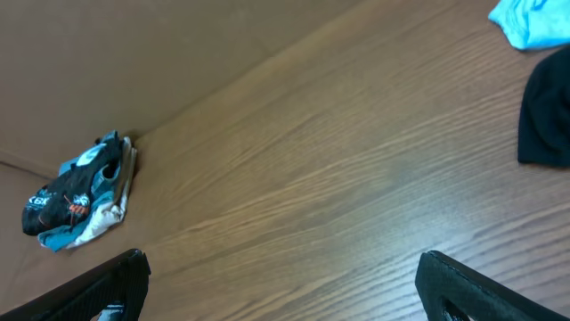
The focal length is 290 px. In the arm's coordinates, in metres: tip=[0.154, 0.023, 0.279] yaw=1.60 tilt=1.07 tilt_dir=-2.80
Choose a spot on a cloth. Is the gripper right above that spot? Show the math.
Cloth: at (545, 108)
Where the gripper would land: (413, 317)
Gap right in the image ≈ 0.188 m
Gap up in the image ≈ 0.204 m
Image right, in the arm's axes = (cos(yaw), sin(yaw)) = (cos(1.60), sin(1.60)) = (-0.029, 1.000)
Image up, in the arm's axes = (-sin(yaw), cos(yaw)) = (-1.000, -0.029)
Move = gap right × image right + gap up × image up = 0.188 × (-0.029, 1.000) + 0.204 × (-1.000, -0.029) = (-0.209, 0.182) m
Goal = tip + move = (0.154, 0.023) + (-0.209, 0.182) = (-0.055, 0.205) m
Distance to move = √((-0.209)² + 0.182²) = 0.277 m
Lined up (within 0.02 m)? 0.277 ≥ 0.02, so no
